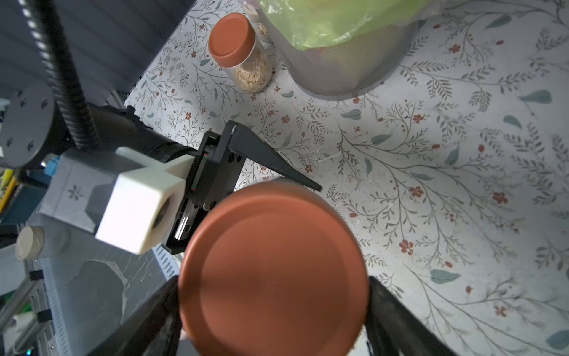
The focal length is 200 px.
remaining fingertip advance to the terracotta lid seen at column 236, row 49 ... 0.310 meters
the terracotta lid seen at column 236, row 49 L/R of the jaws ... left
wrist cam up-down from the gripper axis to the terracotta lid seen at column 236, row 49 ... up 0.113 meters
